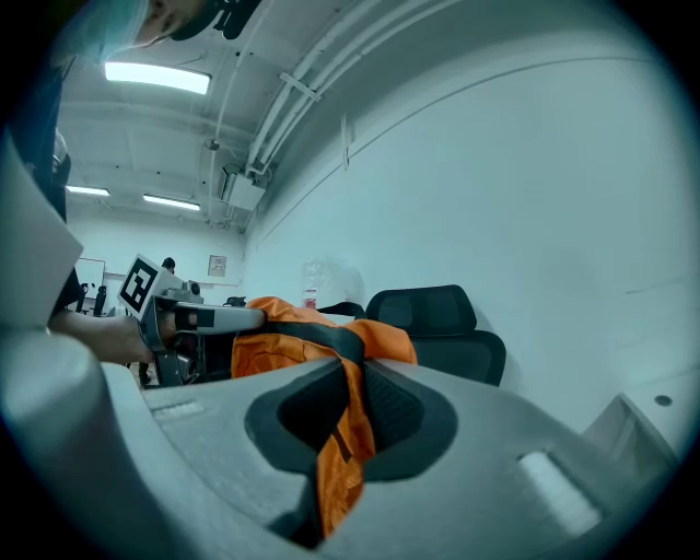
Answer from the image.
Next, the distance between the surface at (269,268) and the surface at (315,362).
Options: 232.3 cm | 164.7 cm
232.3 cm
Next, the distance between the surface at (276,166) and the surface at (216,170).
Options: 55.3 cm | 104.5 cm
104.5 cm
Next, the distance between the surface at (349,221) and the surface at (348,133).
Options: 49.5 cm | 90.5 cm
90.5 cm
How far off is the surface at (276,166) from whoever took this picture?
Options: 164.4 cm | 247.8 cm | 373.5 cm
247.8 cm
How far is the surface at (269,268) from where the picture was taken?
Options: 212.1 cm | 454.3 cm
212.1 cm
